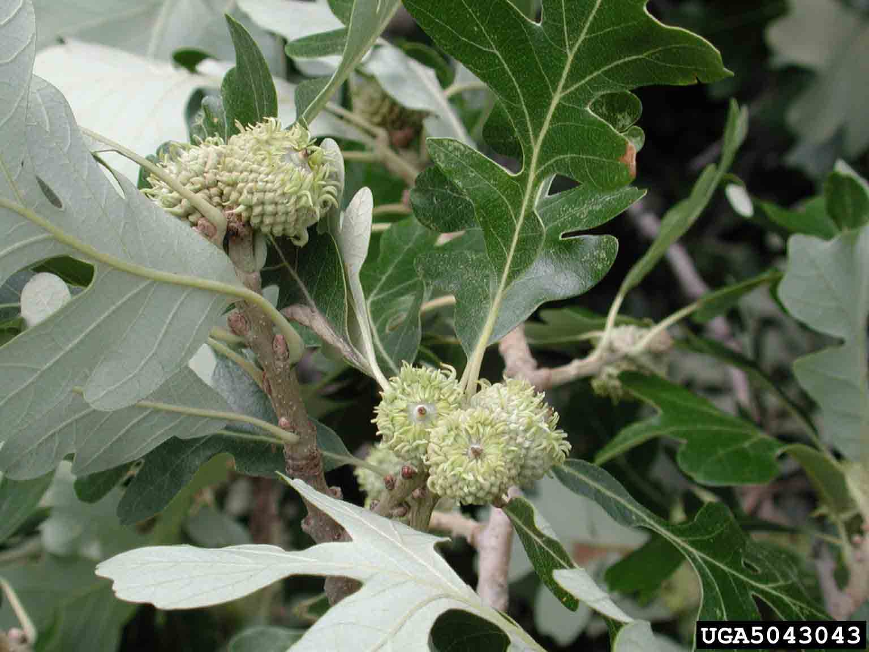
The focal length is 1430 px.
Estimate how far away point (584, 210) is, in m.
0.344
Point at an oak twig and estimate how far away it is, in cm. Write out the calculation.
Pixel: (286, 408)
Endpoints: (231, 230), (346, 595)
Size in pixels = √((346 − 231)² + (595 − 230)²) = 383 px
Physical size ≈ 8.9 cm
Distance from the camera = focal length × physical size ÷ size in pixels = 1430 × 8.9 ÷ 383 = 33.2 cm
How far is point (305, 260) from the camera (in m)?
0.342
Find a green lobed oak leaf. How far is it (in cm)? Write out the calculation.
Pixel: (709, 551)
Endpoints: (563, 465), (826, 619)
Size in pixels = √((826 − 563)² + (619 − 465)²) = 305 px
Physical size ≈ 7.6 cm
Distance from the camera = focal length × physical size ÷ size in pixels = 1430 × 7.6 ÷ 305 = 35.6 cm
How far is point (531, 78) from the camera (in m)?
0.338
